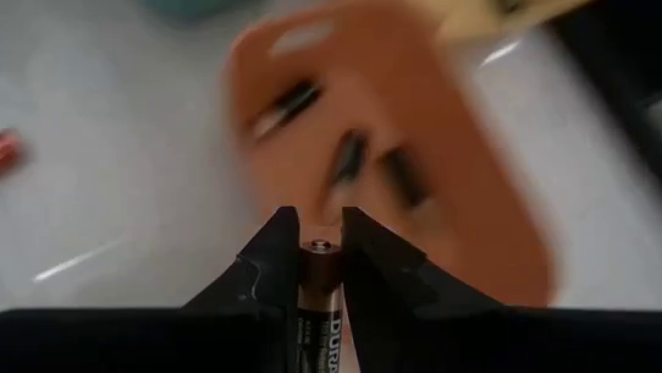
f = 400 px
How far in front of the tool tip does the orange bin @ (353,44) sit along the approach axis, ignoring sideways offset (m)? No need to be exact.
0.11 m
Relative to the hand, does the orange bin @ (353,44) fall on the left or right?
right
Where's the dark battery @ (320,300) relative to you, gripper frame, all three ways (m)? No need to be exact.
0.00 m right; 0.01 m down; 0.02 m back
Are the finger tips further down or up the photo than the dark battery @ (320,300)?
up
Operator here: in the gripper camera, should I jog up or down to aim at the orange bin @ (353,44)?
up
